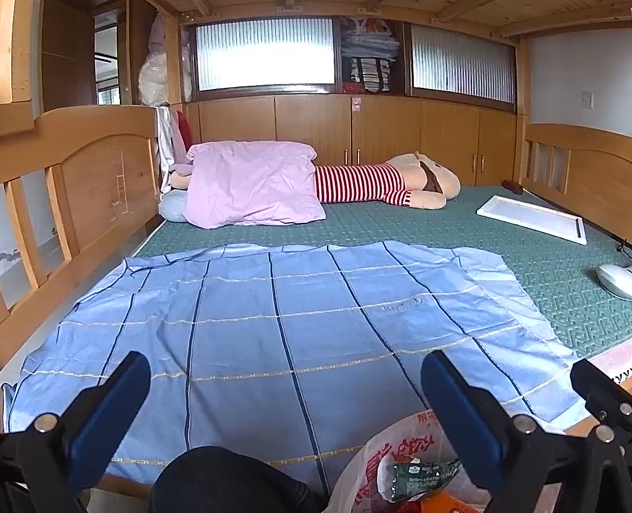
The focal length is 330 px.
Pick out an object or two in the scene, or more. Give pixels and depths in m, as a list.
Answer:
- bag (368, 476): 0.289 m

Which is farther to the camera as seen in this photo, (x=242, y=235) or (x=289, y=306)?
(x=242, y=235)

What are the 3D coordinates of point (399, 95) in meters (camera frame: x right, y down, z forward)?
(0.472, -0.871, 1.620)

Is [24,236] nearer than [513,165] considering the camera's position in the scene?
Yes

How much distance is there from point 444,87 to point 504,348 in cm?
161.3

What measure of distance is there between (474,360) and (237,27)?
177.8 cm

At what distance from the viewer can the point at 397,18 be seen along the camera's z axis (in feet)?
4.433

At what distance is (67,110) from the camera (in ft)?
1.852

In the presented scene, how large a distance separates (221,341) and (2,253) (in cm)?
193.5

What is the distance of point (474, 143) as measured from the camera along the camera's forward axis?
170.4 cm

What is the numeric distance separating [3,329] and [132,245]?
2.135ft

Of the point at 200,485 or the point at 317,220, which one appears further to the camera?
the point at 317,220

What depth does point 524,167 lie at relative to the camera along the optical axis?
1715 mm

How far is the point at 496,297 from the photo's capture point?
0.674 meters

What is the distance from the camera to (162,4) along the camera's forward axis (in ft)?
3.420

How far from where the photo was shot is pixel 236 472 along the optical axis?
0.751 feet

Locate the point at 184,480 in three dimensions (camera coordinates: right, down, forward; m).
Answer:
(-0.104, 0.185, 0.211)

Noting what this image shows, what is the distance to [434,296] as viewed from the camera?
2.278 ft
